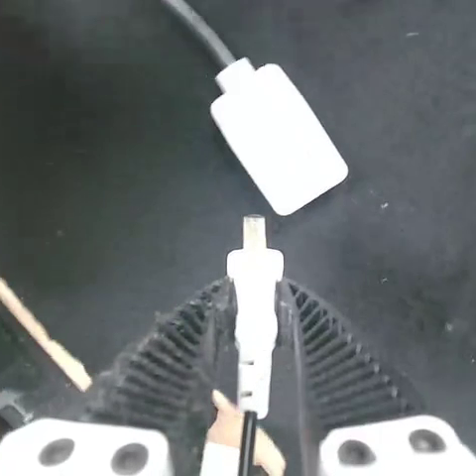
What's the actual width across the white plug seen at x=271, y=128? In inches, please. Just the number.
1.3
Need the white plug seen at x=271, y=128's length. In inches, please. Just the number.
2.3
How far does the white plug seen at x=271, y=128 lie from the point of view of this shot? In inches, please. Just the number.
6.7
